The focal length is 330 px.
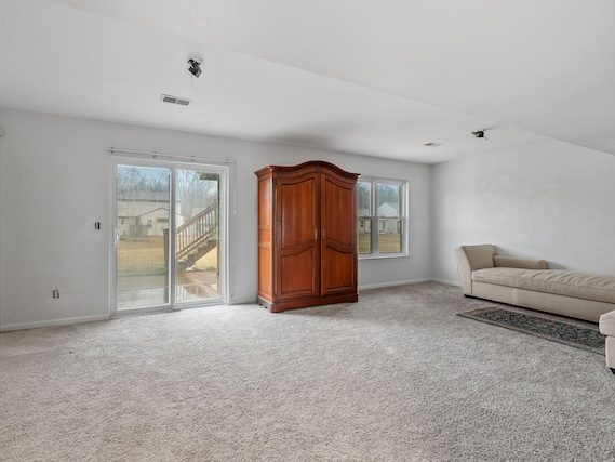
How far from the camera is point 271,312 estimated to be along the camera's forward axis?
4.35m

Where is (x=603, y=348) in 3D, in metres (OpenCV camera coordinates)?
(2.69, 1.07, 3.15)

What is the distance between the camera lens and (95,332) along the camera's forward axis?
345 cm

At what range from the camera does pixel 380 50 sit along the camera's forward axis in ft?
6.20

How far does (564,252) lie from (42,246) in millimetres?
6924

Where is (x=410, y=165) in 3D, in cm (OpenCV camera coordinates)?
(201, -130, 663)

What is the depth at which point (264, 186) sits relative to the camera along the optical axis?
4707 mm

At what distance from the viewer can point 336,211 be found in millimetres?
4888

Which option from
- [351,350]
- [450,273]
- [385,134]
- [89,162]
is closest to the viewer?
[351,350]

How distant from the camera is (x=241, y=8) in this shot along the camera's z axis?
149 centimetres

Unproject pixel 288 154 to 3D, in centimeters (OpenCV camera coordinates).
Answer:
(-31, -121, 521)

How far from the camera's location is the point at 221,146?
467 cm

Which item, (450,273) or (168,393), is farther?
(450,273)

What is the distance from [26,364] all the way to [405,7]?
3655 mm

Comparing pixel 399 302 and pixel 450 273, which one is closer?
pixel 399 302

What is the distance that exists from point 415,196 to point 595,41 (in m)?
4.90

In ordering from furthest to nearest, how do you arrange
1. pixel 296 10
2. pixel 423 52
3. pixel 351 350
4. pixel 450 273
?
pixel 450 273 → pixel 351 350 → pixel 423 52 → pixel 296 10

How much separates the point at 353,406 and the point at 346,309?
2.43 metres

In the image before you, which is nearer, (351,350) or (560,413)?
(560,413)

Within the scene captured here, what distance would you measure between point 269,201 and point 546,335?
3.45 metres

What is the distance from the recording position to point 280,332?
3553mm

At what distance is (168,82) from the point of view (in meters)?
2.92

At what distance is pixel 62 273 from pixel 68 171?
3.90 ft
